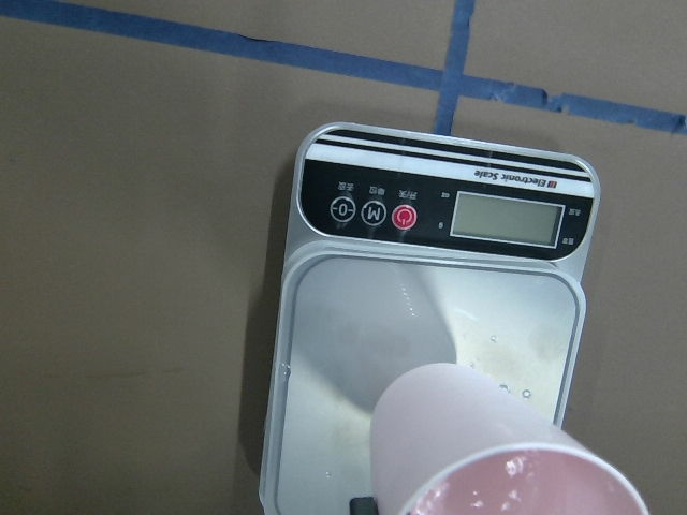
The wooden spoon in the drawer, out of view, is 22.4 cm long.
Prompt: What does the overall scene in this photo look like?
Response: An electronic scale lies on a plain brown surface marked with strips of blue tape. A pale pink cup is held in front of the scale's weighing platform, which has a few droplets on it.

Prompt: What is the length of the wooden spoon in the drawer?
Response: 22.4 cm

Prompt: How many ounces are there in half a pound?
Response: There are 8 ounces in half a pound.

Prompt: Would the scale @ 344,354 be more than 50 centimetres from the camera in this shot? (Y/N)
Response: N

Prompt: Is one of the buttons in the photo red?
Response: Yes, one of the buttons is red.

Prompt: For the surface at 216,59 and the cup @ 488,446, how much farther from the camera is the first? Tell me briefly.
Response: Along the optical axis, the surface at 216,59 is offset behind the cup @ 488,446 by 8.2 centimetres.

